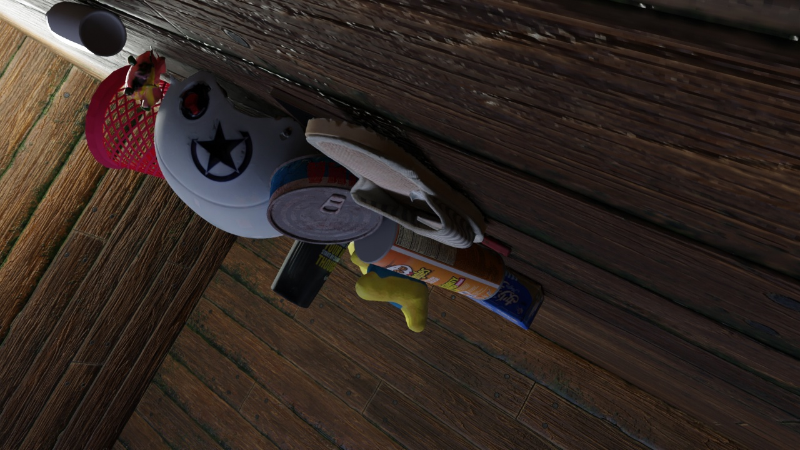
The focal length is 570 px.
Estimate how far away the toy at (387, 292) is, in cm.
97.9
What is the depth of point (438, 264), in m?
0.716
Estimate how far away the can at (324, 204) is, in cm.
65.4
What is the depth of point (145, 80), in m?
0.731
